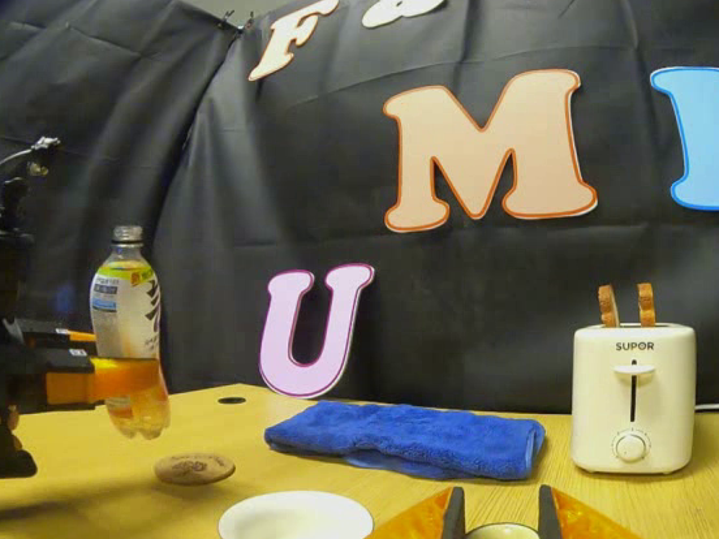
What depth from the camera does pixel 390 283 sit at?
2.688ft

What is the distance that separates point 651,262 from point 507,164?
318mm

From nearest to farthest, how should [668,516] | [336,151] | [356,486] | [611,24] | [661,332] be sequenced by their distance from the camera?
[668,516], [661,332], [356,486], [611,24], [336,151]

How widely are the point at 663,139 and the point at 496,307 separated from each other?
1.441 feet

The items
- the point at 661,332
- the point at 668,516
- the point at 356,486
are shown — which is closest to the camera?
the point at 668,516

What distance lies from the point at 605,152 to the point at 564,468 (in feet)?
1.81

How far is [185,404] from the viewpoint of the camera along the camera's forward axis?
786mm

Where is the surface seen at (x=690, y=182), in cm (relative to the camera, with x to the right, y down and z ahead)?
(48.3, -17.1, 46.8)

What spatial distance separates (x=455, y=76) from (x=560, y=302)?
56.2cm

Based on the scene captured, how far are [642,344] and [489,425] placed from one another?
0.24m

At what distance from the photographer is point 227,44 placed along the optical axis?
135.1 cm

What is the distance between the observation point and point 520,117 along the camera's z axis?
0.67 m

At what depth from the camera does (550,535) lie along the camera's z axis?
86 millimetres

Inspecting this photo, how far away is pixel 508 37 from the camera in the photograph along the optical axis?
70.1 cm

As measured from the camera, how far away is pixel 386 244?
2.720 ft

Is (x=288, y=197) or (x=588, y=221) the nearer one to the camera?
(x=588, y=221)

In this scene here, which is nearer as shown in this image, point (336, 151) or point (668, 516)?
point (668, 516)

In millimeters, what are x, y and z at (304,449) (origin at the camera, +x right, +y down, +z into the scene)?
(-84, 245, 473)

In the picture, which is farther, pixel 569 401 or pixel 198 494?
pixel 569 401

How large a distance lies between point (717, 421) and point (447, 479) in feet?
1.34

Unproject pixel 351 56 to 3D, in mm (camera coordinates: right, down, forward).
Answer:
(-72, -613, 950)

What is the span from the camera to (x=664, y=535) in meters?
0.17

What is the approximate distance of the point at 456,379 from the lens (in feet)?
2.38
